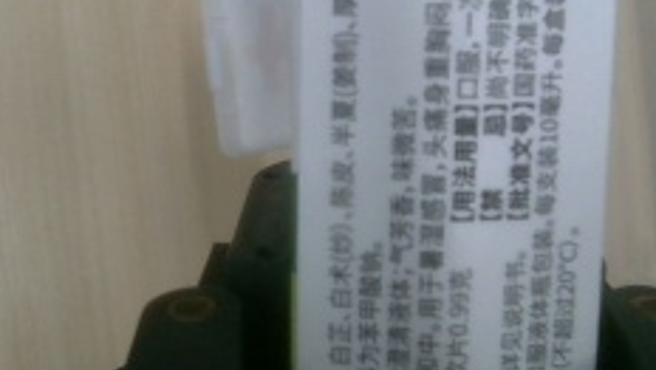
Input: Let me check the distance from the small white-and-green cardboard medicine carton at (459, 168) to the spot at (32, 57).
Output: 25.6 cm
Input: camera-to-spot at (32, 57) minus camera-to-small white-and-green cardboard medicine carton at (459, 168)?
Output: 20.5 cm
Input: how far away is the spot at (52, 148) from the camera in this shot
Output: 27.1 cm
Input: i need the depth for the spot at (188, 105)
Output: 27.5 cm
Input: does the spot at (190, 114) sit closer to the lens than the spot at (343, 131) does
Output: no
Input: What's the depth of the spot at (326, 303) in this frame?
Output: 6.6 cm
